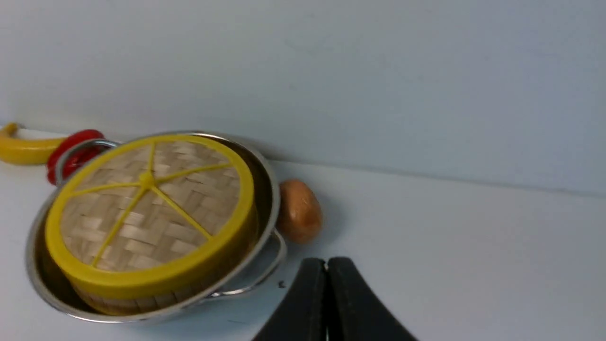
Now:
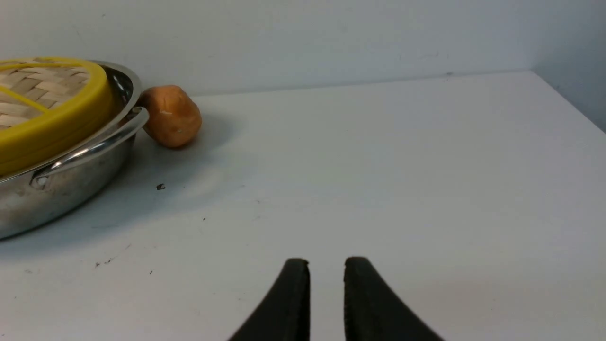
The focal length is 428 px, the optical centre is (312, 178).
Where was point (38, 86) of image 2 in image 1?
[202, 203]
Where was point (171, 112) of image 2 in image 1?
[299, 219]
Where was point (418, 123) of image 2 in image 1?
[519, 267]
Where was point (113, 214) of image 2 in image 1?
[244, 309]
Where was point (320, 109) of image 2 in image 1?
[428, 217]
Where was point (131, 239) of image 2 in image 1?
out of view
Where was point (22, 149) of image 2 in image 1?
[191, 277]
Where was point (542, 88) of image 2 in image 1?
out of view
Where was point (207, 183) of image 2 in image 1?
hidden
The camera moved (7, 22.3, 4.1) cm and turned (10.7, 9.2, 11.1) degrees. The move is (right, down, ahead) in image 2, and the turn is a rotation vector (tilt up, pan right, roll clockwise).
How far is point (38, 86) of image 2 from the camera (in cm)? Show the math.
Match in image 1: (202, 203)
Lens distortion: small
With the camera's turn undone = (202, 203) rotated by (-10.7, -9.2, -11.1) degrees = (136, 319)
Parallax in y = 319 − 86 = 233 px
Pixels from centre = 319 − 178 = 141 px
Depth = (focal length × move down − pixels from centre × move ahead) / parallax = (428 × 22.3 − 141 × 4.1) / 233 = (9544.4 − 578.1) / 233 = 8966.3 / 233 = 38.5 cm
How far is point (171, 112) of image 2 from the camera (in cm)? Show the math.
Match in image 1: (299, 219)
Lens distortion: small
With the camera's turn undone = (299, 219) rotated by (-10.7, -9.2, -11.1) degrees = (244, 312)
Parallax in y = 312 − 112 = 200 px
Pixels from centre = 312 − 178 = 134 px
Depth = (focal length × move down − pixels from centre × move ahead) / parallax = (428 × 22.3 − 134 × 4.1) / 200 = (9544.4 − 549.4) / 200 = 8995 / 200 = 45.0 cm
